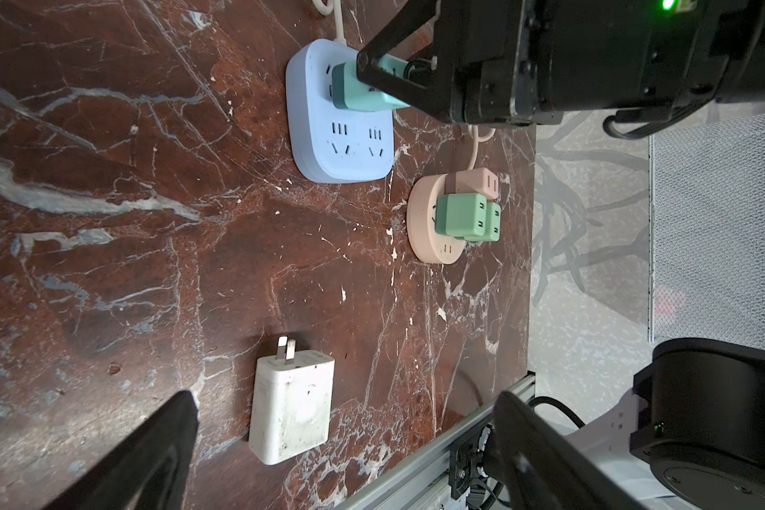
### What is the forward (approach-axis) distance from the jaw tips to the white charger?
76 mm

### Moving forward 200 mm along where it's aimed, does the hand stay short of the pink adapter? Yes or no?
yes

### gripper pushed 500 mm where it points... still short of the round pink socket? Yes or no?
no

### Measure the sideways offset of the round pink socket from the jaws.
right 99 mm

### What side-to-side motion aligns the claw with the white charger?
left 37 mm

